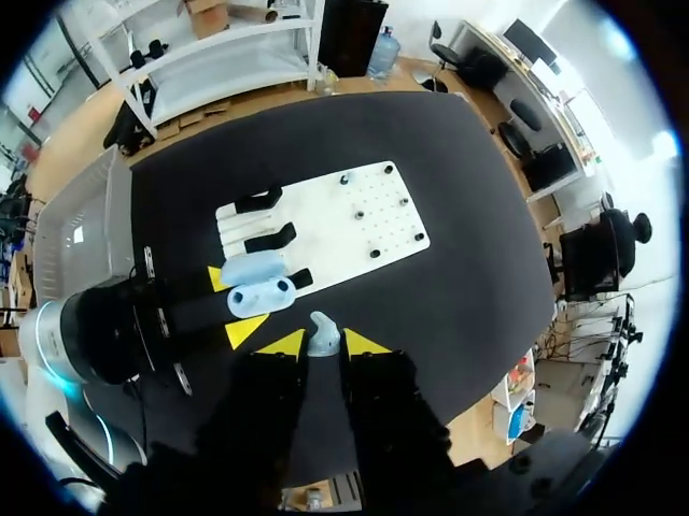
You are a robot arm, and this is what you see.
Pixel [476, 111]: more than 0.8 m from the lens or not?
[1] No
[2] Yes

[2] Yes

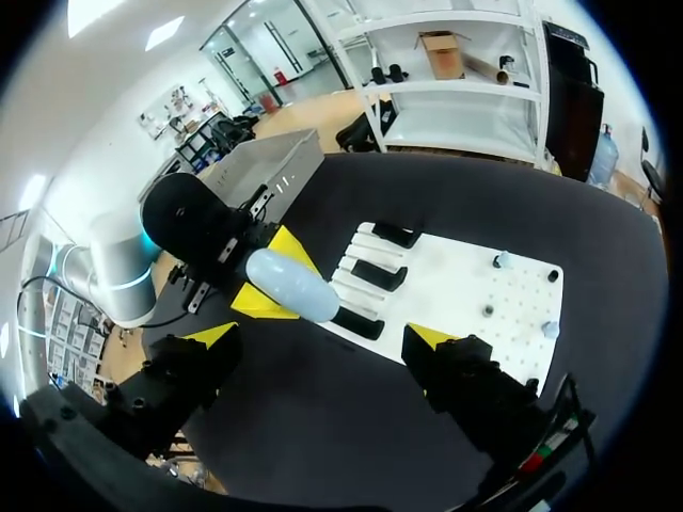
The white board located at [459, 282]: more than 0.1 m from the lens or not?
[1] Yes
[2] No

[1] Yes

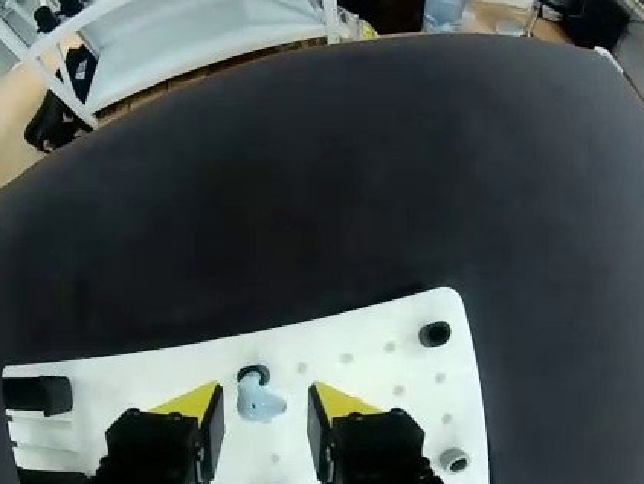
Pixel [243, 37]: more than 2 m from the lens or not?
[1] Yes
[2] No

[2] No

